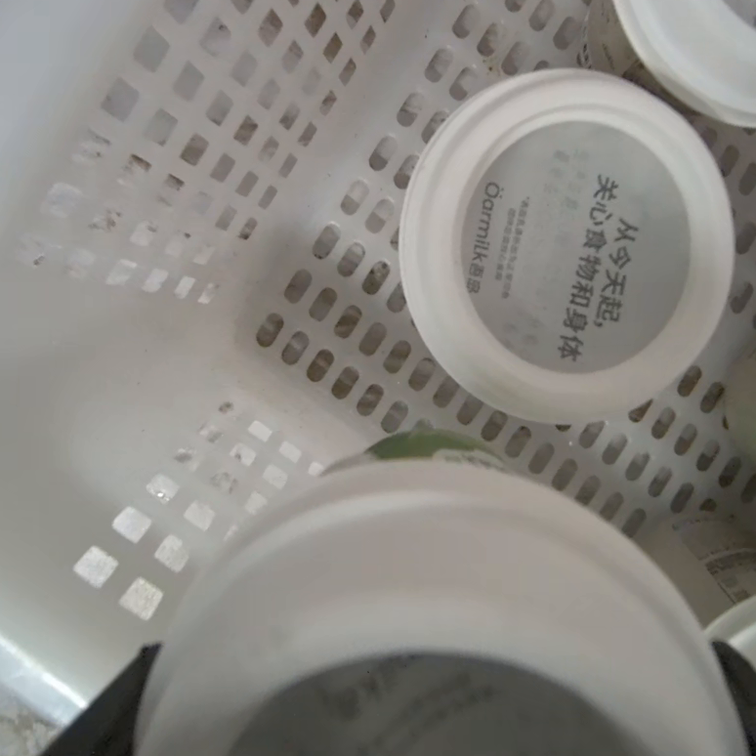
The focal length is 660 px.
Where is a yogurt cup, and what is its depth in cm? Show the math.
Position in the image: (568, 226)
Edges: (399, 246), (732, 246)
Size in the image = 732 - 399 = 333 px
True size ≈ 6.8 cm
Distance = focal length · true size / size in the image = 660 · 6.8 / 333 = 13.5 cm
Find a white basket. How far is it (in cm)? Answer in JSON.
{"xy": [119, 336], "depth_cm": 15.5}
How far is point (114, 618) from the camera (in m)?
0.11
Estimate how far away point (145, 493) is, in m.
0.14
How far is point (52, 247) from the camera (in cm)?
12.2
